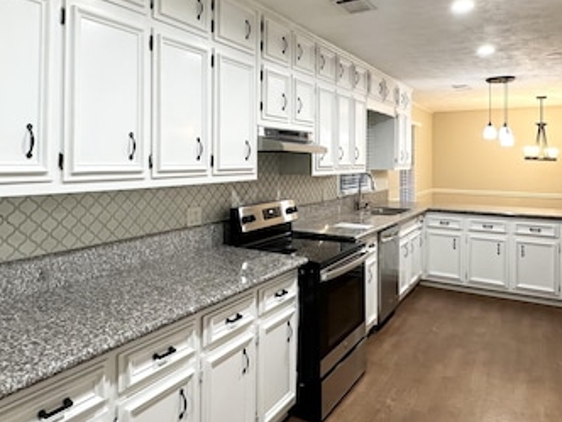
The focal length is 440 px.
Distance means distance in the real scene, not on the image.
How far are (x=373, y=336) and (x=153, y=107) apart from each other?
9.99 feet

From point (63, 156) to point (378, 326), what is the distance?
11.1 ft

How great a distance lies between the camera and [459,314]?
4899 millimetres

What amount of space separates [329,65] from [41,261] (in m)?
2.73

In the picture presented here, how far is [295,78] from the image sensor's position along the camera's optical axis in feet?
10.5

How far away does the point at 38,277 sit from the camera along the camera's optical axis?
6.28 ft

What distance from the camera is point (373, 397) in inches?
124

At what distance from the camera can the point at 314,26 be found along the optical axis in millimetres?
3193

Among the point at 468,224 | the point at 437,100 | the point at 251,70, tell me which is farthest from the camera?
the point at 437,100

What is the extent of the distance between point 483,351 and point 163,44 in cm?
354

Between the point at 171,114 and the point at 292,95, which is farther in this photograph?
the point at 292,95

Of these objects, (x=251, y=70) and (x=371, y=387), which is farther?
(x=371, y=387)

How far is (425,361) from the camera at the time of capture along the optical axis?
374 centimetres

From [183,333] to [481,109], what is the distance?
7725mm

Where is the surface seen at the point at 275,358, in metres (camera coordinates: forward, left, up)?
(2.55, 0.04, -0.78)

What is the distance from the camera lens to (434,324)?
4.57 meters

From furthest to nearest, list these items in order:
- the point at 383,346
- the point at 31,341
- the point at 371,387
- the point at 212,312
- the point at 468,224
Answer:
the point at 468,224
the point at 383,346
the point at 371,387
the point at 212,312
the point at 31,341

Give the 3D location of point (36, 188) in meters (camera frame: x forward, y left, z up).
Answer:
(1.59, 0.90, 0.09)

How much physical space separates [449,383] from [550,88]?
4.46m

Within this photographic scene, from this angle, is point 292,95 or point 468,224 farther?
point 468,224

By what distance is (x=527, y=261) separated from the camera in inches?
207

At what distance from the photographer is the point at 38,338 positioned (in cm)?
147

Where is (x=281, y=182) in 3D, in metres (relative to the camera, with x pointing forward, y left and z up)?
(3.73, 0.01, 0.26)
